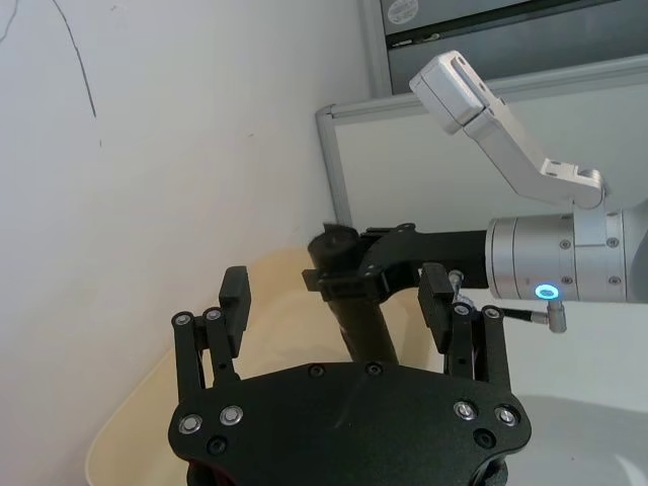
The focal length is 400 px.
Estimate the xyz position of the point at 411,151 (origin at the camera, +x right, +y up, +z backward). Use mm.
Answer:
(162, 171, -730)

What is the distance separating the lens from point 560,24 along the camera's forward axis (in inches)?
34.58

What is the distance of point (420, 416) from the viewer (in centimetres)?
10.3

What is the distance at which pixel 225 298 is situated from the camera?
0.16 metres

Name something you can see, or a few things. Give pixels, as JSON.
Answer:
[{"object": "blue ring", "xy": [548, 294]}]

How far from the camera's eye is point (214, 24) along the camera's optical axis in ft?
1.55

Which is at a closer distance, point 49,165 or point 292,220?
point 49,165

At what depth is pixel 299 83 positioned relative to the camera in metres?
0.68

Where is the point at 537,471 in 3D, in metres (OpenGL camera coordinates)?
(0.187, -0.198, -0.344)

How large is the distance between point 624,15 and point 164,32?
0.94m

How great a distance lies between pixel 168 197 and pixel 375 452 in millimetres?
405

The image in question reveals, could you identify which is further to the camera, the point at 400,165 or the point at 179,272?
the point at 400,165

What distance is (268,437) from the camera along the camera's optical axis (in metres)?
0.10

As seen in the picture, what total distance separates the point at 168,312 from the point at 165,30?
0.31 m

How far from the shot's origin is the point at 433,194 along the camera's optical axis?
750 mm

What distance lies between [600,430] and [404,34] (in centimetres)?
94.0

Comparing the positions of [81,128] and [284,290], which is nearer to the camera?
[81,128]

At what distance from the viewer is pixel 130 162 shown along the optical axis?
39.1cm
